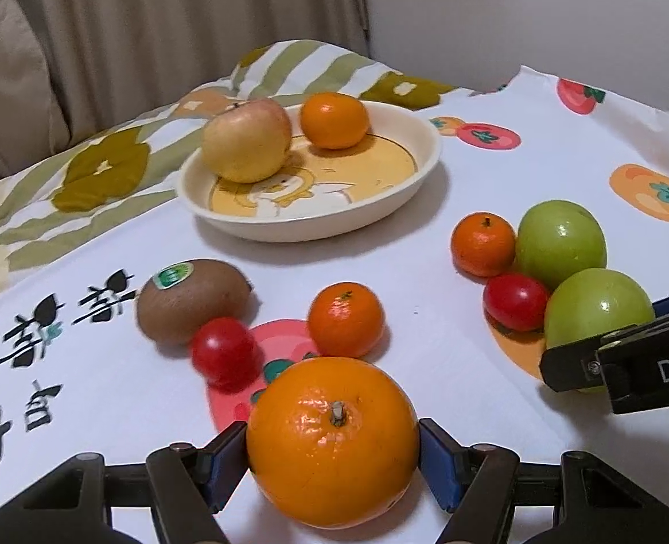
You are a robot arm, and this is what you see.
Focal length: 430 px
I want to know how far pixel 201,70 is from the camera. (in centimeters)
123.4 cm
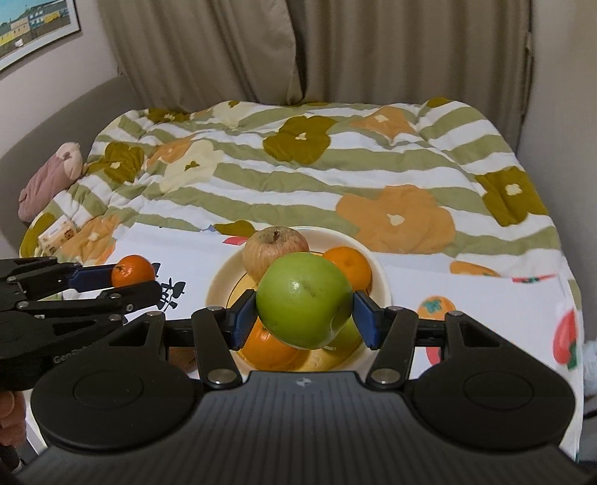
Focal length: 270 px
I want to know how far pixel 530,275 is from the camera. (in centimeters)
40.7 cm
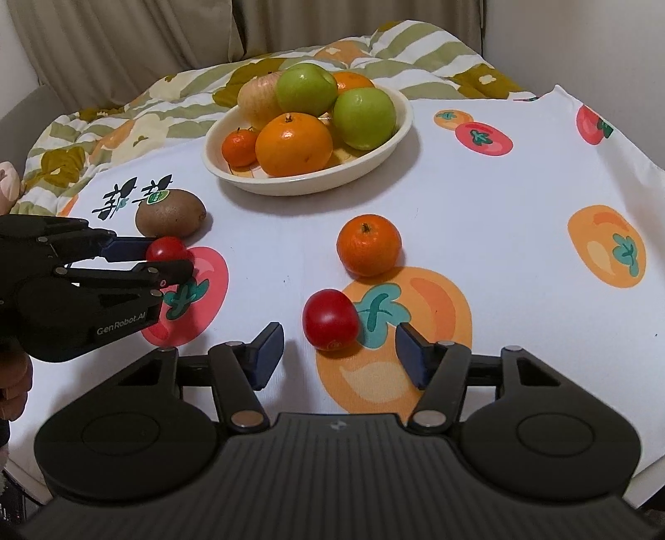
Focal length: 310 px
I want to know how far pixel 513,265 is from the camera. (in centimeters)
18.2 cm
